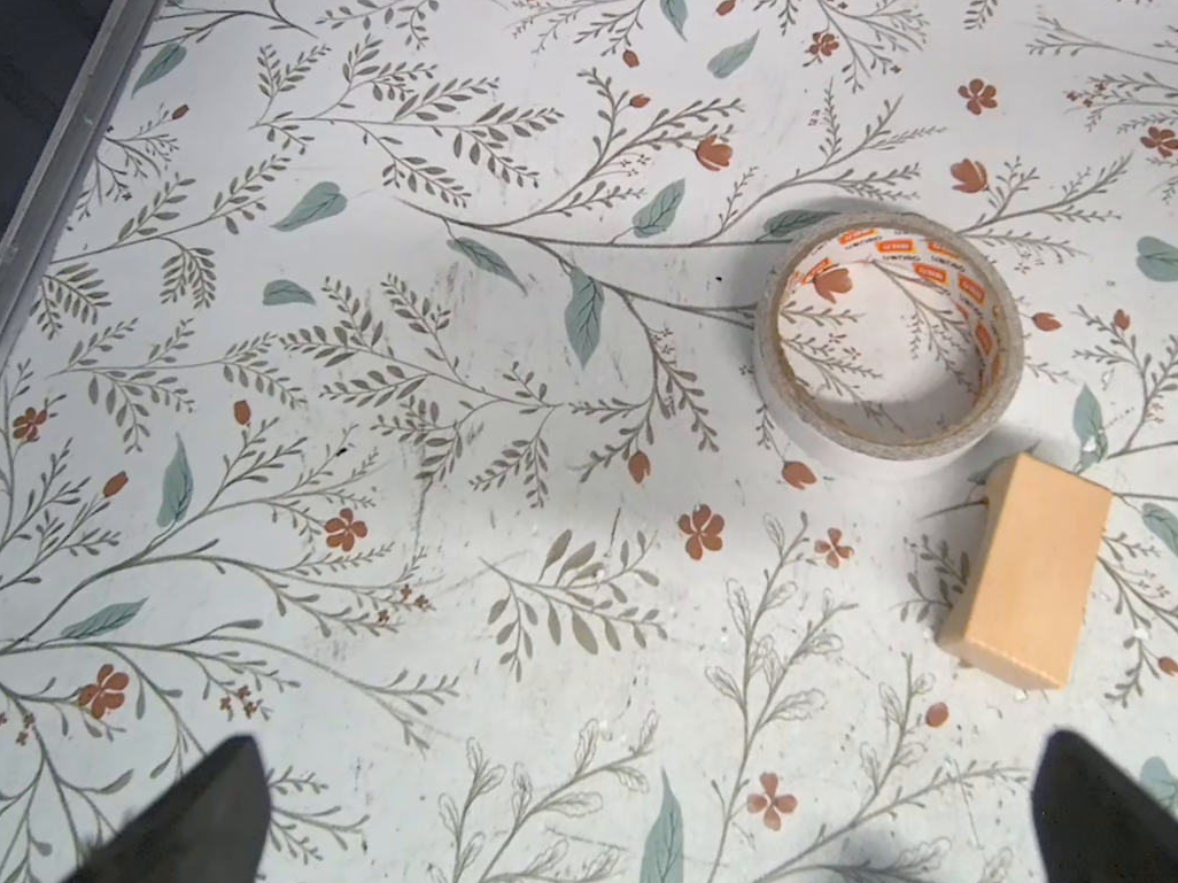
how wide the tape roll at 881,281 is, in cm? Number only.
9.1
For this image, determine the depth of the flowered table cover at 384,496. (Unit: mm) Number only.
284
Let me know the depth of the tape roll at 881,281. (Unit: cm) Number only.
30.4
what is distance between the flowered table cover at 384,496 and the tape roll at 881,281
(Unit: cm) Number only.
20.4
